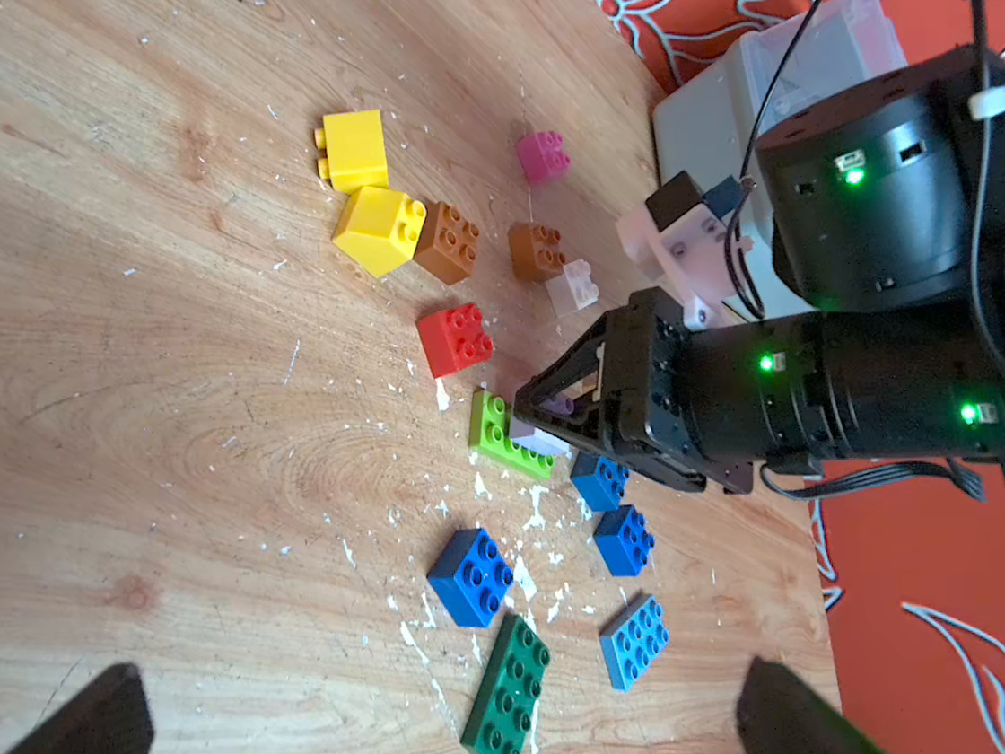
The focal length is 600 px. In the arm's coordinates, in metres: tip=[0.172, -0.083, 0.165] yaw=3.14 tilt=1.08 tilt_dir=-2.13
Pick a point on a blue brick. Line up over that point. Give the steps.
Blue brick: pixel (468, 577)
Going straight down, the gripper lands at: (109, 645)
Offset right in the picture ≈ 0.151 m
Offset up in the picture ≈ 0.022 m
Picture right, in the arm's axes = (cos(yaw), sin(yaw)) = (cos(3.14), sin(3.14)) = (-1.000, 0.002)
Picture up, in the arm's axes = (-sin(yaw), cos(yaw)) = (-0.002, -1.000)
Move = offset right × picture right + offset up × picture up = 0.151 × (-1.000, 0.002) + 0.022 × (-0.002, -1.000) = (-0.151, -0.022) m
Target = tip + move = (0.172, -0.083) + (-0.151, -0.022) = (0.021, -0.105) m
Length of the move = √((-0.151)² + (-0.022)²) = 0.153 m
Lined up before the move (within 0.02 m)? 0.153 ≥ 0.02, so no
